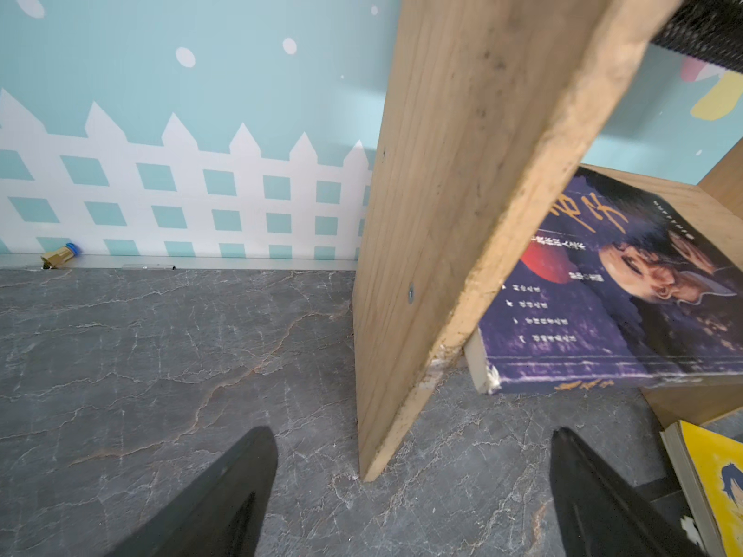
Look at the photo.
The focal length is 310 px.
sideways and up-down TCP shift to the book at [623, 302] (millimetres; positive means left and down): (-109, -3)
the book at [623, 302] approach depth from the fingertips (millimetres): 70
